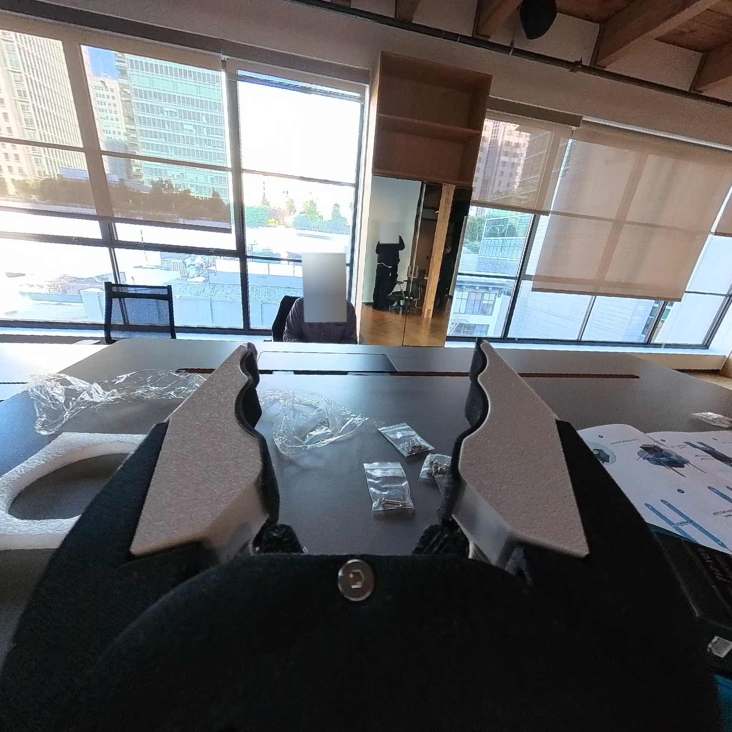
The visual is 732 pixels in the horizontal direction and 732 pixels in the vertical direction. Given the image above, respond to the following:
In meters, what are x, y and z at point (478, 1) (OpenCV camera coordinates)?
(0.946, -3.074, 2.589)

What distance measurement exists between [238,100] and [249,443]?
376.8cm

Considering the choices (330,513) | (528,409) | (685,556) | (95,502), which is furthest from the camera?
(330,513)

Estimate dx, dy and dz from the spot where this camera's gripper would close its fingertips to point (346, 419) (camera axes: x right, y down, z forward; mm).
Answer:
(-24, 83, 240)

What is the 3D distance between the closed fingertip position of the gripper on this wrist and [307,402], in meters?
0.283

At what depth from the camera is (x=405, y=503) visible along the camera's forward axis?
272 mm

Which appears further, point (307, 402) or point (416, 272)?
point (416, 272)

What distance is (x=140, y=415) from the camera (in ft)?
1.201

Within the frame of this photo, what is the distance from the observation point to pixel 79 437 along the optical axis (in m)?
0.297

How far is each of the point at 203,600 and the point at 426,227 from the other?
3.265 metres

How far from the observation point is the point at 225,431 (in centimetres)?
8.4

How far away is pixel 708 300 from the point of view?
15.013ft

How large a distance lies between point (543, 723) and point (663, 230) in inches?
218.32

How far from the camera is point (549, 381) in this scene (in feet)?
1.916

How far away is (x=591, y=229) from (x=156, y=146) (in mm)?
4689

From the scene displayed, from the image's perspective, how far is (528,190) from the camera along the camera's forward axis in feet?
11.016

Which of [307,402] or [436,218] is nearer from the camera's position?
[307,402]

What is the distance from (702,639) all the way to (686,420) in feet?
2.047

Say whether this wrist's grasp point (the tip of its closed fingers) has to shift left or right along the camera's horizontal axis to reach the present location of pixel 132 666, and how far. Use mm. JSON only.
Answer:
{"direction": "left", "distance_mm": 31}

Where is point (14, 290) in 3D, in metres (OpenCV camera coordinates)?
(-3.476, -0.745, 3.038)

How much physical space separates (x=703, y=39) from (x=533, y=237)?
2.032 meters

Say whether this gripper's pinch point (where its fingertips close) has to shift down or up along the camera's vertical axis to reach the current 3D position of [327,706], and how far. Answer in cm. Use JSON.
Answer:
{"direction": "down", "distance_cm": 5.7}

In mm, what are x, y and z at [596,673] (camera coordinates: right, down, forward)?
(31, 41, 41)

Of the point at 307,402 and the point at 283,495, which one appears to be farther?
the point at 307,402

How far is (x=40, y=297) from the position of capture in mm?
3099

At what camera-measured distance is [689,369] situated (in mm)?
4592

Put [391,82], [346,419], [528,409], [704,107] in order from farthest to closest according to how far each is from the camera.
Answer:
[704,107], [391,82], [346,419], [528,409]
